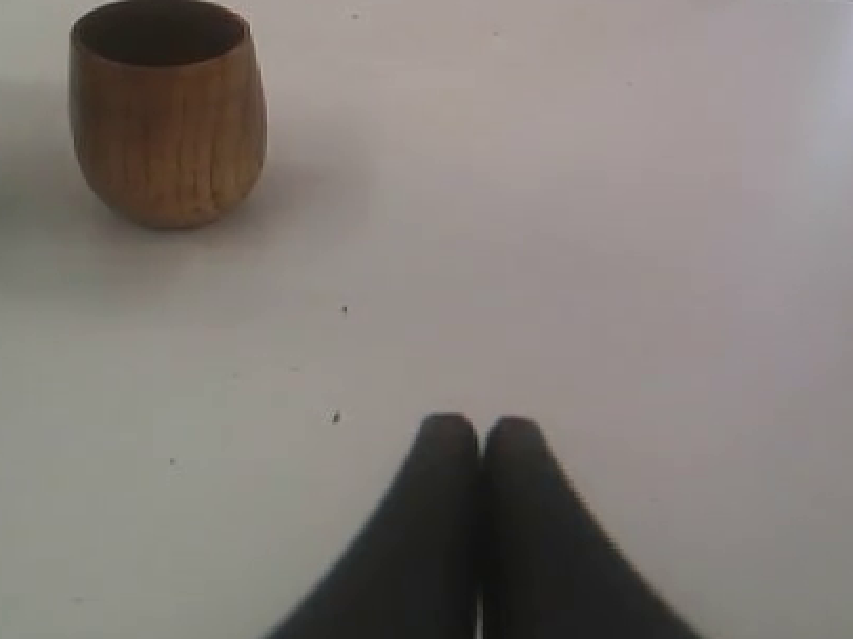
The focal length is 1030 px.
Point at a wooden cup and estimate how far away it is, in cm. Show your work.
Pixel: (167, 85)
Edges: (72, 112), (265, 112)
Size in pixels = 265 - 72 = 193 px
Physical size: about 7.9 cm
Depth = focal length * physical size / size in pixels = 1030 * 7.9 / 193 = 42.2 cm
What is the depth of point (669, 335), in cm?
42.7
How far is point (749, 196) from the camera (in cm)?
52.5
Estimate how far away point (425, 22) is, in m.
0.665
